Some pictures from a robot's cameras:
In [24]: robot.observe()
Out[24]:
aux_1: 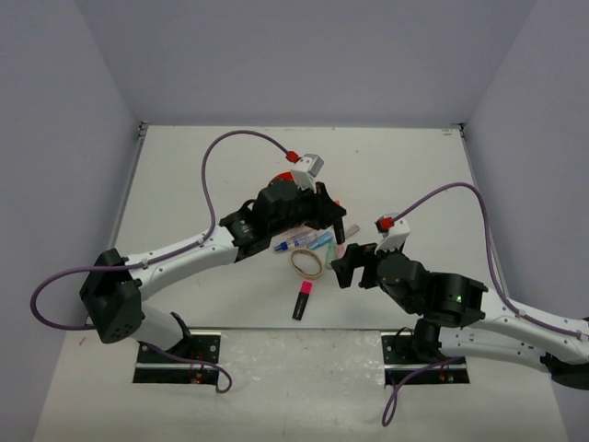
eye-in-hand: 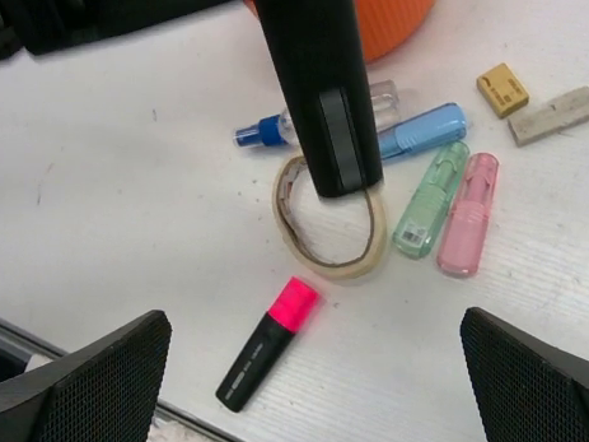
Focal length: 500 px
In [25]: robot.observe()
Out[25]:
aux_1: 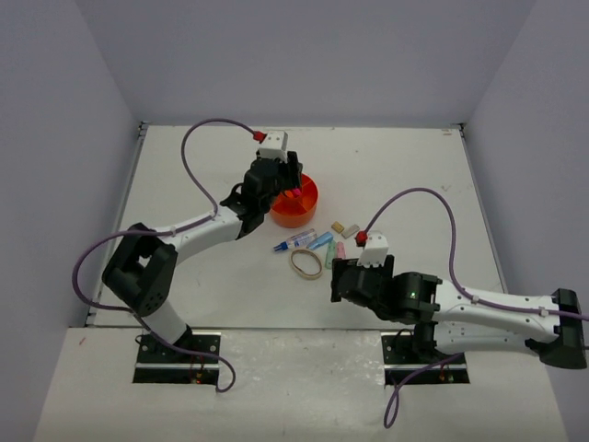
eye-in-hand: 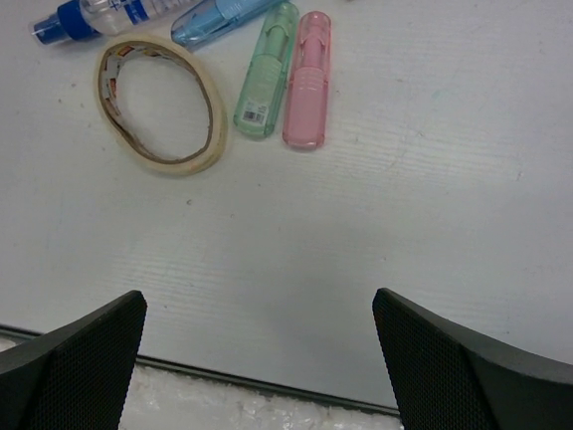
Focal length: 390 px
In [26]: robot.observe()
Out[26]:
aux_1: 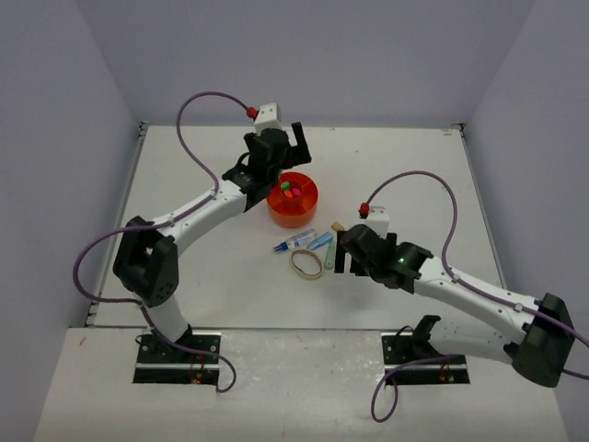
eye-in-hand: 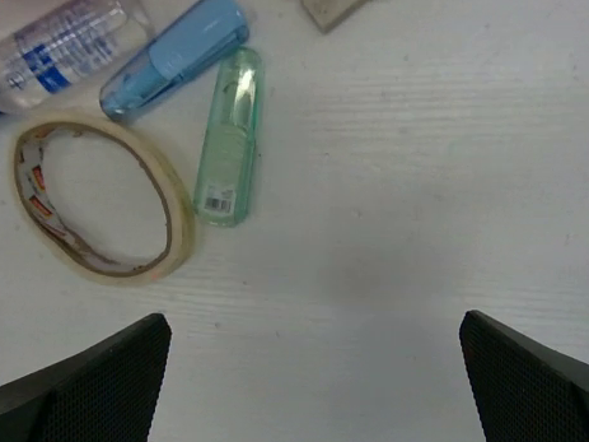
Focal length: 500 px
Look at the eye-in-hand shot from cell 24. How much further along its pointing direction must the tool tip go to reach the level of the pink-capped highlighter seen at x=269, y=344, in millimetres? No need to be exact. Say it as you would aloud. ninety-four millimetres
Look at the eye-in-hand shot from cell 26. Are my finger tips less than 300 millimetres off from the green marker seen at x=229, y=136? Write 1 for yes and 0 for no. 1
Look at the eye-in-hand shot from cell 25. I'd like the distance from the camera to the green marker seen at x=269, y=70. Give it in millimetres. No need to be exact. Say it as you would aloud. two hundred forty-seven millimetres
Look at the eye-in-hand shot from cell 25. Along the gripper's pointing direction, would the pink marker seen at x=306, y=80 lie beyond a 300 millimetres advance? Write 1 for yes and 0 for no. 0
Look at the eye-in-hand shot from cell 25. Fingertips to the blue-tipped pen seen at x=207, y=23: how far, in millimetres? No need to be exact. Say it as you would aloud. one hundred ninety-six millimetres
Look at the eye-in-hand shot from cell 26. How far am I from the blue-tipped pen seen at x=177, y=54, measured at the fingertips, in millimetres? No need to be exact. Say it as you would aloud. one hundred sixty millimetres
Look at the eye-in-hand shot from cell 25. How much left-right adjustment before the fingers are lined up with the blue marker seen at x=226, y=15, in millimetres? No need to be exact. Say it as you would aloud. left twenty-two millimetres
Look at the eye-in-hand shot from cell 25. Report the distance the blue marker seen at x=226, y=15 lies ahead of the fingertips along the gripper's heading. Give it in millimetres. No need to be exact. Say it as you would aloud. one hundred ninety-three millimetres
